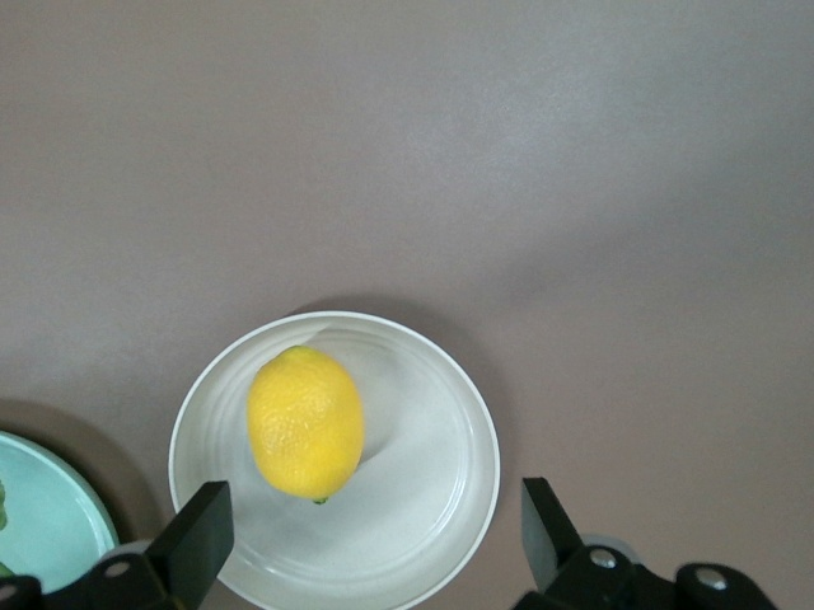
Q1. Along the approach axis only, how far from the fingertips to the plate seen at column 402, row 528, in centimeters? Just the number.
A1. 14.1

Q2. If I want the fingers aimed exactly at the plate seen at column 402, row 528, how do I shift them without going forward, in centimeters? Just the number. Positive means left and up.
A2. -0.7, -10.0

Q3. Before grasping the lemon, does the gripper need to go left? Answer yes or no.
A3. Yes

